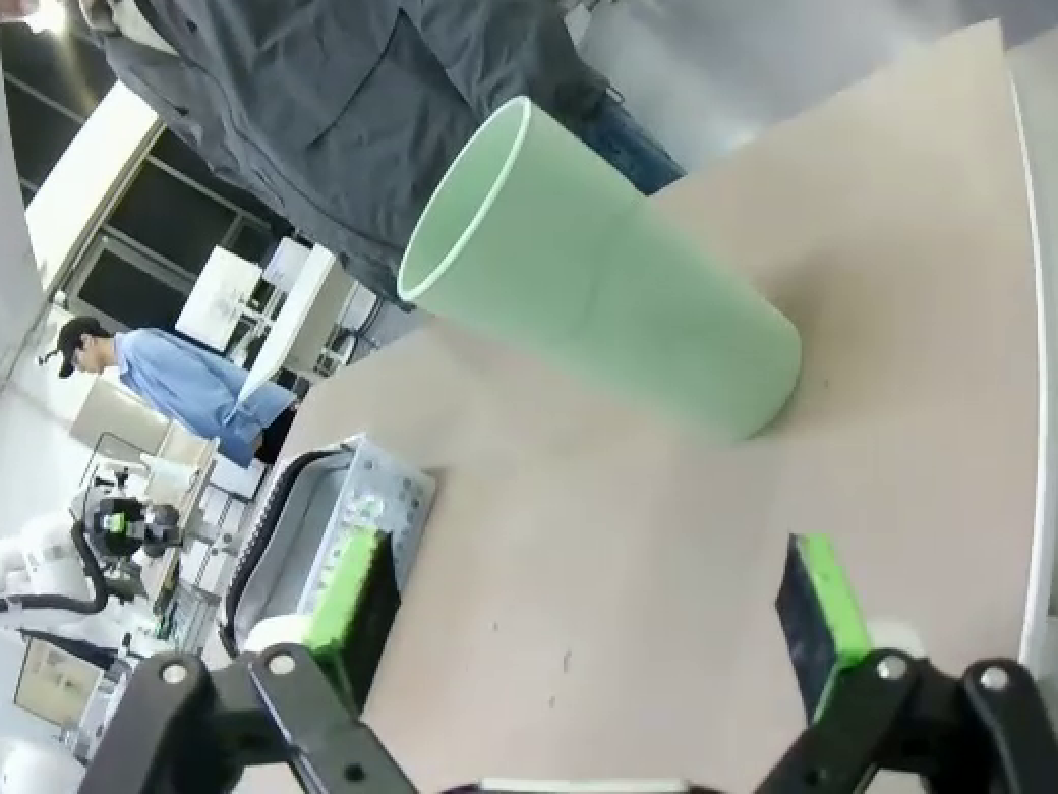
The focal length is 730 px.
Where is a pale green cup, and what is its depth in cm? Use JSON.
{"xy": [538, 249], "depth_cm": 24.3}
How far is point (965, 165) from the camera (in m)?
0.273
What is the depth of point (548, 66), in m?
0.575
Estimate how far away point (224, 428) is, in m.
2.172
